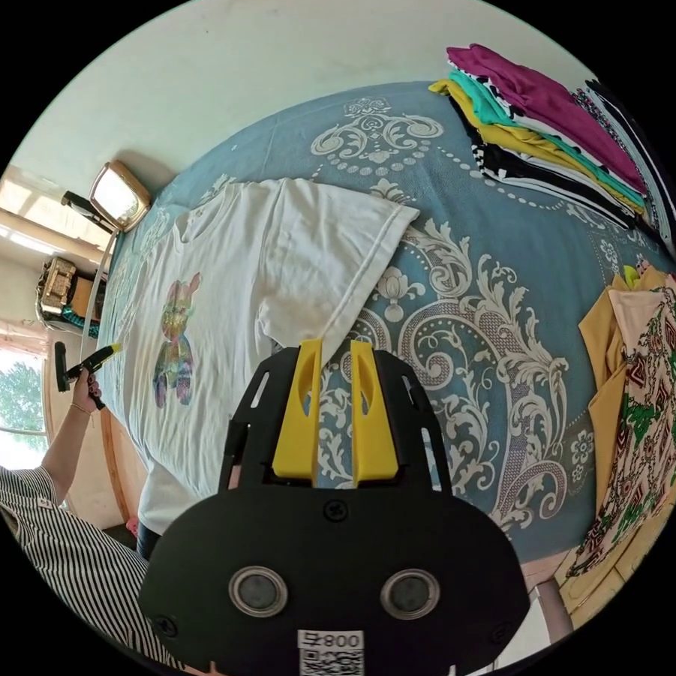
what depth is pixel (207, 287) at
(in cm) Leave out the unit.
33.2
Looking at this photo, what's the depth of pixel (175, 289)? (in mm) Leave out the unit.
378
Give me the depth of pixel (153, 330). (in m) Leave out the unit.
0.391
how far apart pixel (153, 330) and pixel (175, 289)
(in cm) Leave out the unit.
12.4
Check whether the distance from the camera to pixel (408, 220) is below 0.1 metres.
no
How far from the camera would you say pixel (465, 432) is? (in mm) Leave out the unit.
169
